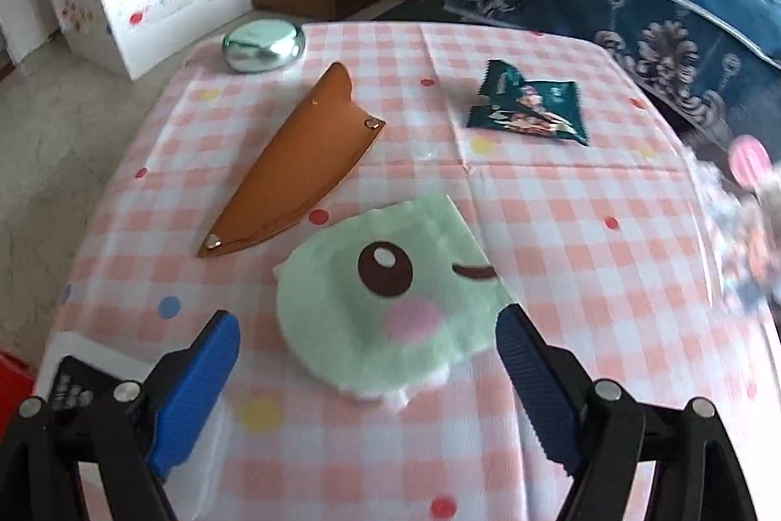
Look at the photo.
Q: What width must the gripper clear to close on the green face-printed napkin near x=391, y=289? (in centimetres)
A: 8.6
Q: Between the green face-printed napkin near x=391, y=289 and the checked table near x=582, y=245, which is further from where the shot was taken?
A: checked table
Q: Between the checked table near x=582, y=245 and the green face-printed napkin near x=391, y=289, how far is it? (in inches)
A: 4.1
